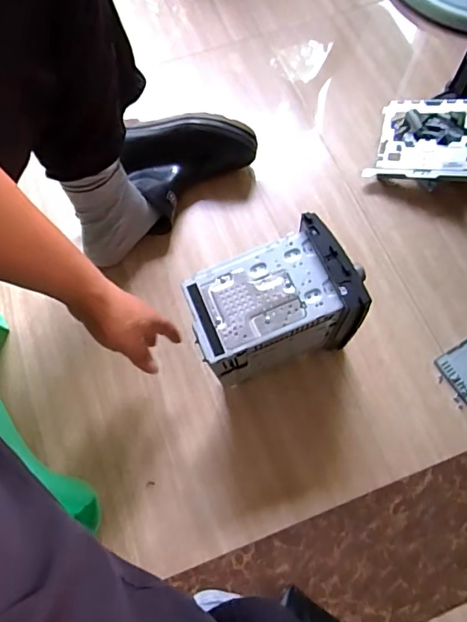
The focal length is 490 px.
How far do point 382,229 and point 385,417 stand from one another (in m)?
0.301

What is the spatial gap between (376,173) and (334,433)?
432 mm

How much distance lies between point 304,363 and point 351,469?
0.502ft

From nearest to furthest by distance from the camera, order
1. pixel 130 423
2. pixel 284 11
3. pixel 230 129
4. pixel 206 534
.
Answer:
pixel 206 534
pixel 130 423
pixel 230 129
pixel 284 11

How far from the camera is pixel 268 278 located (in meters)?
0.534

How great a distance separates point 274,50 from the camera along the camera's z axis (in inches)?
38.41

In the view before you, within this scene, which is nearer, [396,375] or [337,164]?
[396,375]

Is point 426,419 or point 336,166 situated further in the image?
point 336,166

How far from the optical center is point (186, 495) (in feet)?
2.057

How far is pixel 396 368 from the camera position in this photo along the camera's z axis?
702 mm

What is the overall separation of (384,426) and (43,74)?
1.891 feet

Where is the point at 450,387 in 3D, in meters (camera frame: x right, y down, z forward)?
(0.307, 0.108, 0.690)

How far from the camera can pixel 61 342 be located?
2.299ft

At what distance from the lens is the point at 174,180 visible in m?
0.765

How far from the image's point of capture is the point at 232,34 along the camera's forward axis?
939 millimetres

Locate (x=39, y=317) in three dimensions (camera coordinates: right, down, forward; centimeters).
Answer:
(-28.3, 0.9, 71.3)

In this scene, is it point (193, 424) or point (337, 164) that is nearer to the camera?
point (193, 424)

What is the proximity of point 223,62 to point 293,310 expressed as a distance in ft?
2.119

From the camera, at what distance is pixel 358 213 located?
79.5 cm

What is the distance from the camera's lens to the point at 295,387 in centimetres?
68.4

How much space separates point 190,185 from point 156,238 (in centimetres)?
11.2

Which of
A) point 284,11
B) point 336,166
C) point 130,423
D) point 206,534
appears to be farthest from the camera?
point 284,11

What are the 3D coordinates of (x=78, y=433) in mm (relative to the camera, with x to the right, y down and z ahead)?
(-209, 165, 657)
